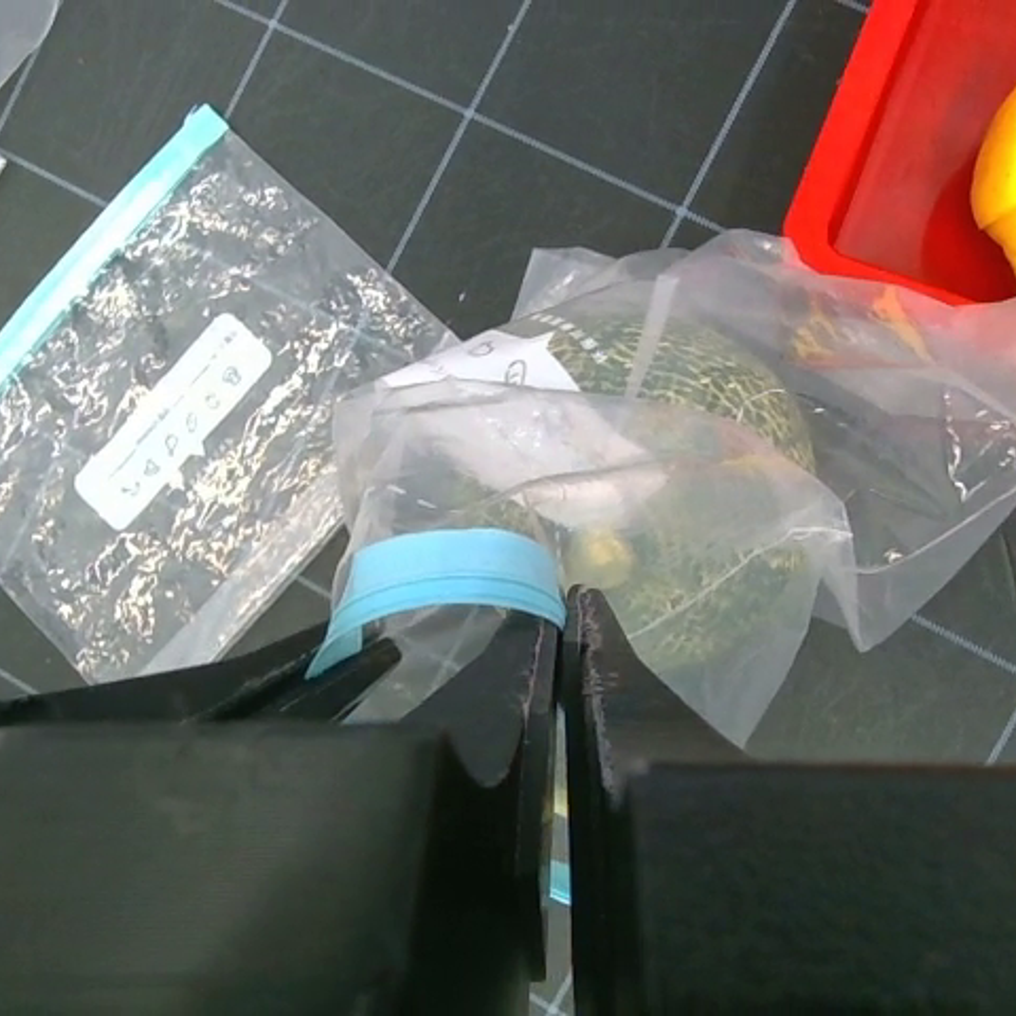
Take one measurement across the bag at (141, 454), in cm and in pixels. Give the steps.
Physical span ≈ 22.9 cm
Opposite edges: (12, 597), (343, 234)
Span in pixels = √((343 − 12)² + (597 − 234)²) = 491 px
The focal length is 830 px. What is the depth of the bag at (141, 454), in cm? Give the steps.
Distance = focal length × physical span / span in pixels = 830 × 22.9 / 491 = 38.7 cm
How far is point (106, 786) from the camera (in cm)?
3.3
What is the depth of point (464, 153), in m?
0.36
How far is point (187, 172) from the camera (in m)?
0.38
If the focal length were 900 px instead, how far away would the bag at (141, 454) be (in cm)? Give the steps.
Distance = focal length × physical span / span in pixels = 900 × 22.9 / 491 = 42.0 cm
